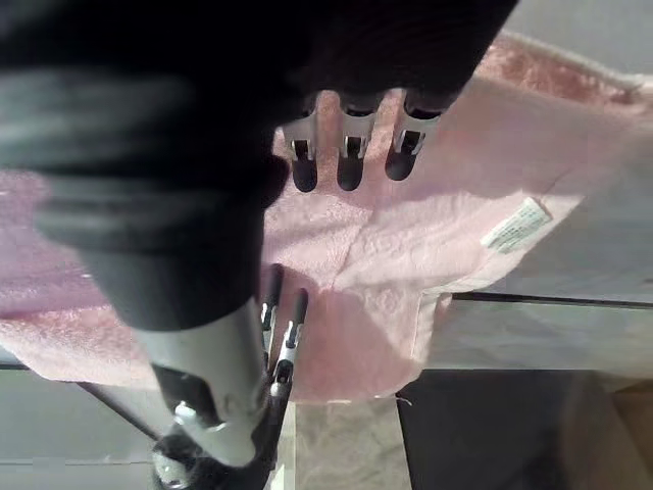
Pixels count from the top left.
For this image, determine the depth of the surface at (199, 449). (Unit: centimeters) ~15.8 centimeters
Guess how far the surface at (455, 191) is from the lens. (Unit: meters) ~0.210 meters
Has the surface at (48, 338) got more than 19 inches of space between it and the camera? nope
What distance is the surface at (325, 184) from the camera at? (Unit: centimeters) ~19.5 centimeters
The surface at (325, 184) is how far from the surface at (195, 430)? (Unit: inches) ~5.9 inches
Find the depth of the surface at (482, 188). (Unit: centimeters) ~20.0 centimeters
